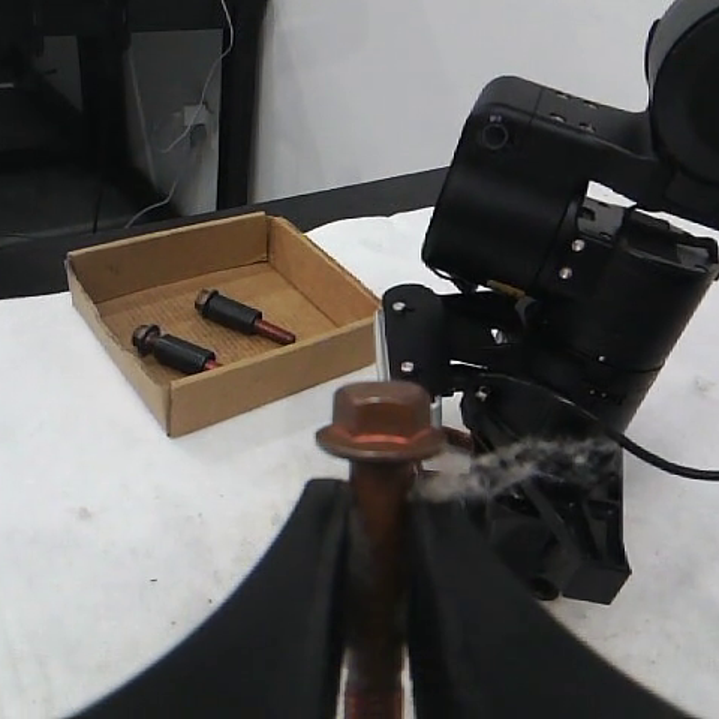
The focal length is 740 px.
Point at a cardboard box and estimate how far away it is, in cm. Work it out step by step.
Position in the image: (129, 283)
Endpoints: (108, 351), (339, 265)
Apparent size = √((339 - 108)² + (351 - 265)²) = 246 px
Actual size ≈ 16.6 cm
Depth = focal length × actual size / apparent size = 740 × 16.6 / 246 = 49.9 cm
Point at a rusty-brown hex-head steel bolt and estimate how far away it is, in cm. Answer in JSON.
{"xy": [382, 430], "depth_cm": 10.5}
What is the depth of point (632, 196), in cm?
27.1
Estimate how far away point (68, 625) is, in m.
0.32
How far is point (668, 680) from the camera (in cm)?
34.0
